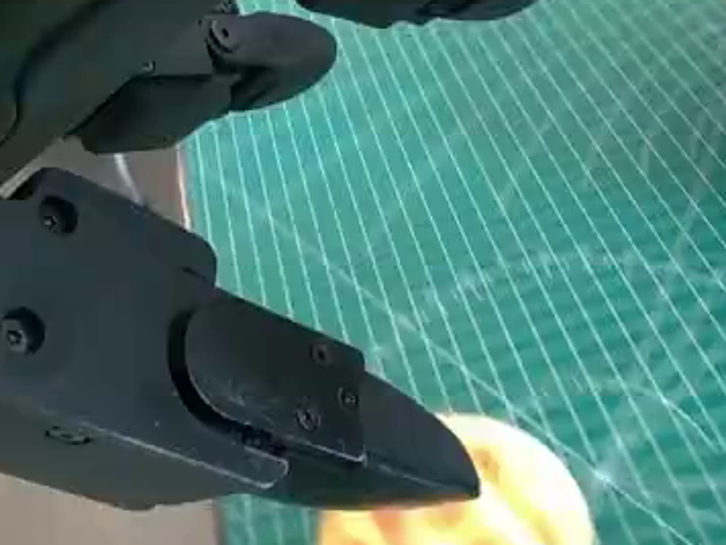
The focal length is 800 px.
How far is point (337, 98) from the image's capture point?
0.396 meters

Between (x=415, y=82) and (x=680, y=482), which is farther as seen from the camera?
(x=415, y=82)

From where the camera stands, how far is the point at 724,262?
304mm

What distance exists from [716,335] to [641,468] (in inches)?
2.20

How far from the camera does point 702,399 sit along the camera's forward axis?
0.277m

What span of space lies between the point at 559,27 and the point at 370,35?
95 mm

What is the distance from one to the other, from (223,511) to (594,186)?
19.2 centimetres

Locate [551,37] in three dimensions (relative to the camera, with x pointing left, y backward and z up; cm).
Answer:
(-9.1, -39.4, 11.4)

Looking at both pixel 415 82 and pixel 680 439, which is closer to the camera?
pixel 680 439

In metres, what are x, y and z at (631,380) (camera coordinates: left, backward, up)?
(-0.088, -0.284, -0.035)

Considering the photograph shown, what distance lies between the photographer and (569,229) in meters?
0.325

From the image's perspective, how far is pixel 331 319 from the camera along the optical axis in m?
0.322

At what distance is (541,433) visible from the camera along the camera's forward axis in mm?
278

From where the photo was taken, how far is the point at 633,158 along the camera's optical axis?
13.42 inches

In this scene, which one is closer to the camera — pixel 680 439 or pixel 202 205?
pixel 680 439

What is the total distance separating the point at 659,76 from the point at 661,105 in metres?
0.018

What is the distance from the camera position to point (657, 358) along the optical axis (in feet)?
0.942

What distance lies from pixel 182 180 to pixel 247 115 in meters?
0.050

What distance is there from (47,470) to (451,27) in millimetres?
374

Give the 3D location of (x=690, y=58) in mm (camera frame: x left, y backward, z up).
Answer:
(-144, -368, 96)

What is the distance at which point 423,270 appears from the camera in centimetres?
32.7
